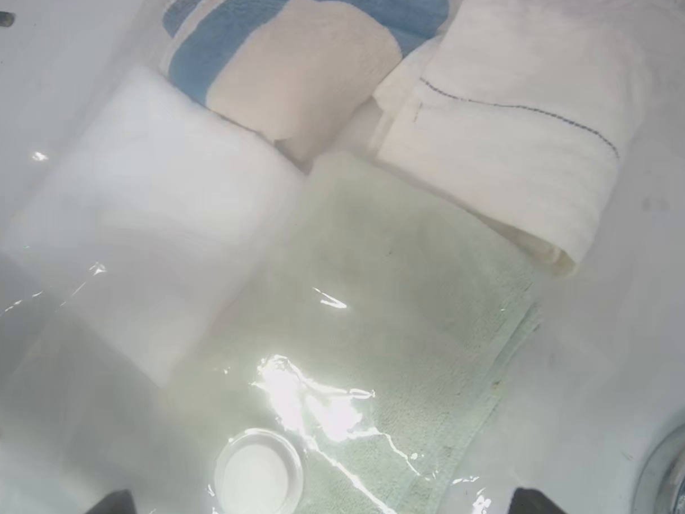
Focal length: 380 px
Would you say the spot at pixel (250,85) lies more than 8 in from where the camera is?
Yep
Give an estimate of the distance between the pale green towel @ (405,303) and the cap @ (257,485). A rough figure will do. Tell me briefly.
5 in
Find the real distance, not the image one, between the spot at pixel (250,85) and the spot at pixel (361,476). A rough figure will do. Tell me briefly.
That's roughly 10 in.
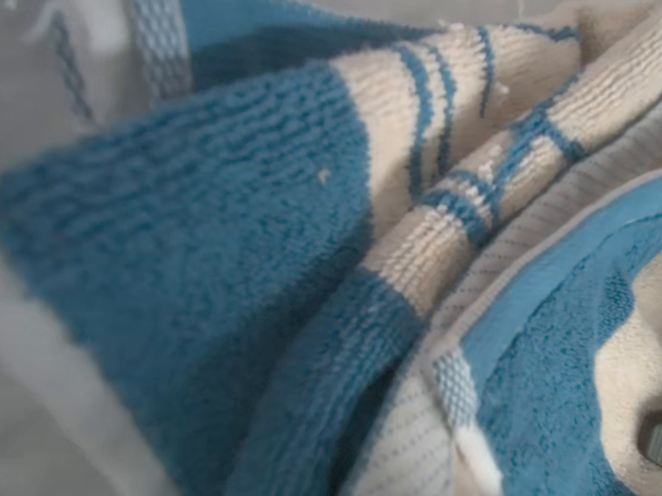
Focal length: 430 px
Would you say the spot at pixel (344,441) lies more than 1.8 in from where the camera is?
Yep
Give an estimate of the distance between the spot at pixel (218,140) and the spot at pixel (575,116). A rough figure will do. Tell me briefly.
3 in
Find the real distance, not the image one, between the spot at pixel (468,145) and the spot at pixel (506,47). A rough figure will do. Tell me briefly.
That's roughly 1 in.
